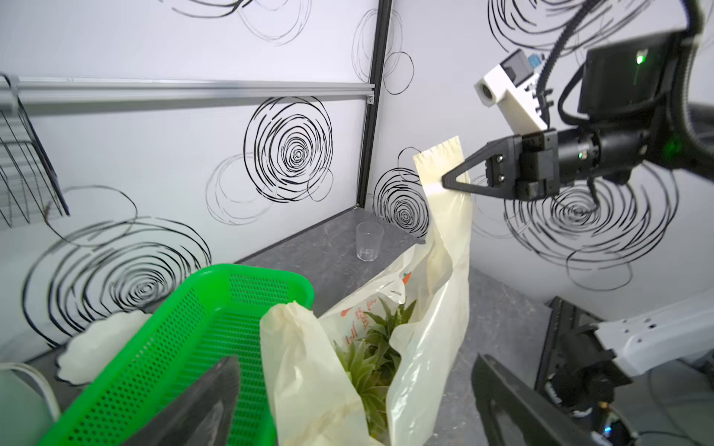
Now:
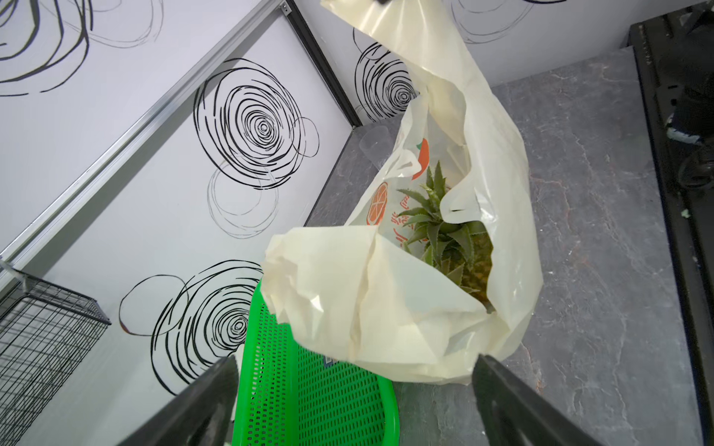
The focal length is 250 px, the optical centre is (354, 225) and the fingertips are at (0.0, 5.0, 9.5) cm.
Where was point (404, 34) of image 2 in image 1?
[446, 216]
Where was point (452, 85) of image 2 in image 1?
[450, 259]
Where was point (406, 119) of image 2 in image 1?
[409, 254]
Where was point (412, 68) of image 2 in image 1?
[435, 231]
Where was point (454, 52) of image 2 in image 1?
[463, 243]
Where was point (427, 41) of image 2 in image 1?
[454, 228]
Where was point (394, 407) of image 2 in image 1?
out of view
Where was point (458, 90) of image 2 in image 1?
[451, 265]
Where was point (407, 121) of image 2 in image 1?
[409, 256]
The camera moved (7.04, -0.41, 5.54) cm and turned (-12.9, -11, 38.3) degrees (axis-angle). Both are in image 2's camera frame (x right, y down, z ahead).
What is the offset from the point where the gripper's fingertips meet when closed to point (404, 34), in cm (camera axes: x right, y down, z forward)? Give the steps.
Same point in image 1: (446, 216)
Lens distortion: small
Without the rotation = (446, 216) rotated by (12.9, 11, -38.3) degrees = (459, 77)
Parallax in x = 459 − 404 = 55 px
Pixels from centre = 459 − 354 = 105 px
Depth = (focal length × move right − pixels from centre × move ahead) / parallax = (250 × 7.04 − 105 × 5.54) / 55 = (1760 − 581.7) / 55 = 1178.3 / 55 = 21.4 cm
Right of the camera ≈ 4.3 cm
Down from the camera ≈ -15.3 cm
Offset = (right, down, depth) − fingertips = (4.3, -15.3, 21.4) − (0.0, 5.0, 9.5) = (4.3, -20.3, 11.9) cm
Would closing now pinch that exact spot? no
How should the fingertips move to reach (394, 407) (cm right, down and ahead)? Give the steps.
Same point in image 1: out of view, so can't triangulate
Estimated depth ≈ 28.7 cm
Right of the camera ≈ 4.6 cm
Down from the camera ≈ 19.6 cm
Offset = (right, down, depth) − fingertips = (4.6, 19.6, 28.7) − (0.0, 5.0, 9.5) = (4.6, 14.6, 19.2) cm
Would closing now pinch that exact spot? no
